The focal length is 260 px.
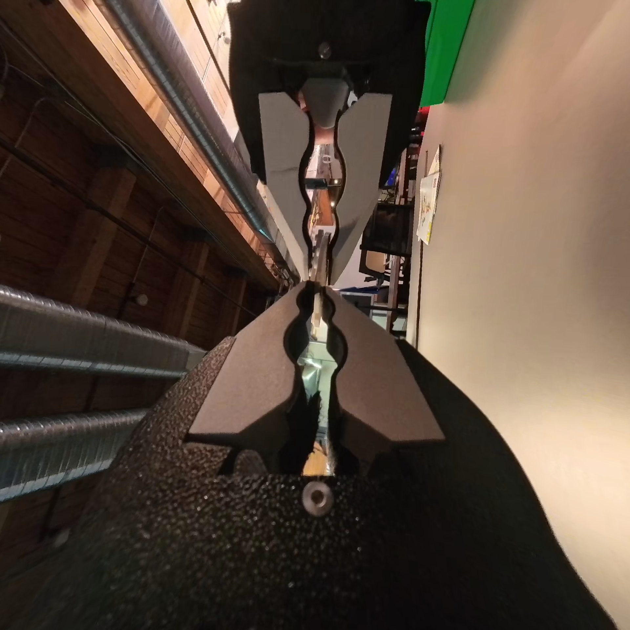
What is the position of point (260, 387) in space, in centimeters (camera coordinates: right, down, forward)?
(-1.6, 2.1, 7.7)

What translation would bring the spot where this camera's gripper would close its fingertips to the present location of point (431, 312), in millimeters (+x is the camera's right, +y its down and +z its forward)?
(191, 11, 283)

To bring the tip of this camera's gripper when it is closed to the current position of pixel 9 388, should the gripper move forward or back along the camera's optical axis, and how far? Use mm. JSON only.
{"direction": "forward", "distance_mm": 1811}

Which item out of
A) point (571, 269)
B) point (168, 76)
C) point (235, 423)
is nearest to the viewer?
point (235, 423)

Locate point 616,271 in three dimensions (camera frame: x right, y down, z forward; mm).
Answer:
(122, -17, 107)

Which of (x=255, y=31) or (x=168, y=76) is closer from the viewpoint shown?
(x=255, y=31)

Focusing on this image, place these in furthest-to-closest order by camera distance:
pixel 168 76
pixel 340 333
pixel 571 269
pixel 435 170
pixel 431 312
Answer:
1. pixel 168 76
2. pixel 435 170
3. pixel 431 312
4. pixel 571 269
5. pixel 340 333

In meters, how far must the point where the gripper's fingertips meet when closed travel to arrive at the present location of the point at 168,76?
3.036

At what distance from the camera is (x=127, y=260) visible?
2846 millimetres

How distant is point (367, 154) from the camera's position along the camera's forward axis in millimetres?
135

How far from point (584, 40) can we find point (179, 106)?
10.257ft

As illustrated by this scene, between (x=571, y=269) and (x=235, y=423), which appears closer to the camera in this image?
(x=235, y=423)

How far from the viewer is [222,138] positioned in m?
2.819

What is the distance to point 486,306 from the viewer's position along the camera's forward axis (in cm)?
22.6

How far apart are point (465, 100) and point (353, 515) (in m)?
0.498

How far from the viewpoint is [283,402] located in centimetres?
7.2

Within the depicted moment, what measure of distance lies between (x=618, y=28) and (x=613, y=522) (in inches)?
8.20

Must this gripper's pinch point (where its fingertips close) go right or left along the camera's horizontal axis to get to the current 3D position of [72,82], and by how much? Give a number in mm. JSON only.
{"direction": "left", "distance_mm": 1712}

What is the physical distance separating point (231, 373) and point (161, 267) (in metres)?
3.776

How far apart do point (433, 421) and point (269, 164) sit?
0.140 metres

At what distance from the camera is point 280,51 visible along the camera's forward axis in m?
0.117

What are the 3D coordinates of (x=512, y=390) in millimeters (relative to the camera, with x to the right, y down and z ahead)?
(129, 49, 174)

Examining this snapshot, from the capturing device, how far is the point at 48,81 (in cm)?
189.3

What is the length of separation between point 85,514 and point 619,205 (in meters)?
0.198

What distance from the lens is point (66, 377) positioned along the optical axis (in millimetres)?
2370

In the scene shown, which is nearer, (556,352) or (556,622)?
(556,622)

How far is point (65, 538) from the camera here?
2301mm
